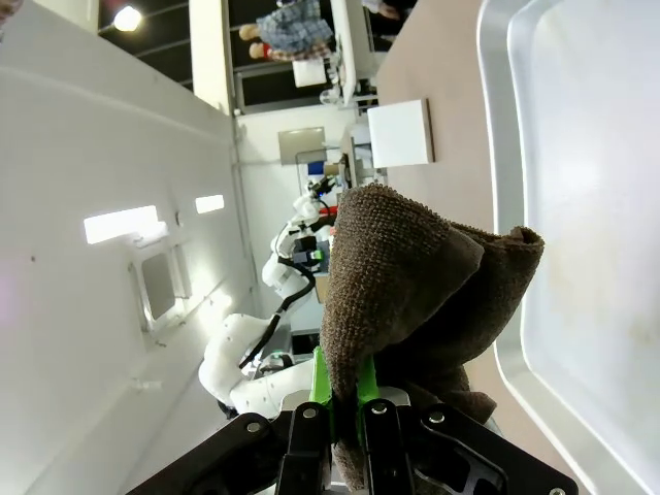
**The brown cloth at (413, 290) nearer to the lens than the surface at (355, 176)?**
yes

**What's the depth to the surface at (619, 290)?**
19.3 centimeters

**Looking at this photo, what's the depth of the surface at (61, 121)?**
181.8 centimeters

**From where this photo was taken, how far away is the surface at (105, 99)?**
235.5 centimeters

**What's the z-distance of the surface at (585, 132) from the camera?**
20.7 centimeters

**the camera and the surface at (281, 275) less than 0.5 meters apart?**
no

